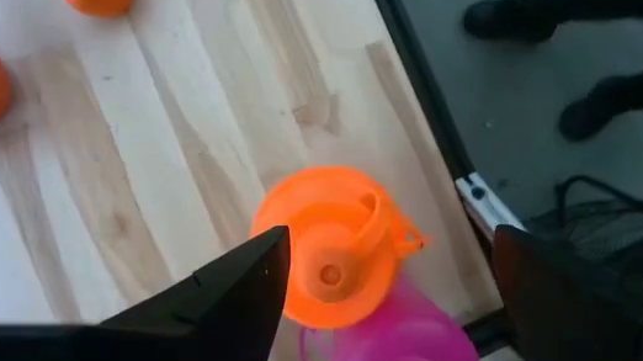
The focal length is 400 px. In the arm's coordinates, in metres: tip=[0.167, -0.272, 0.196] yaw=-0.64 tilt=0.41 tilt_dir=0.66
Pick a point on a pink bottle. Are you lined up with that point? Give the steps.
Pink bottle: pixel (392, 349)
Going straight down, the gripper lands at: (384, 232)
Gap right in the picture ~ 0.013 m
Gap up in the picture ~ -0.059 m
Picture right, in the arm's axes = (cos(yaw), sin(yaw)) = (cos(-0.64), sin(-0.64)) = (0.802, -0.597)
Picture up, in the arm's axes = (-sin(yaw), cos(yaw)) = (0.597, 0.802)
Move = gap right * picture right + gap up * picture up = 0.013 * (0.802, -0.597) + (-0.059) * (0.597, 0.802) = (-0.025, -0.055) m
Goal = tip + move = (0.167, -0.272) + (-0.025, -0.055) = (0.142, -0.327) m
Length of the move = sqrt((-0.025)**2 + (-0.055)**2) = 0.060 m
Lined up (within 0.02 m)? 0.060 >= 0.02, so no
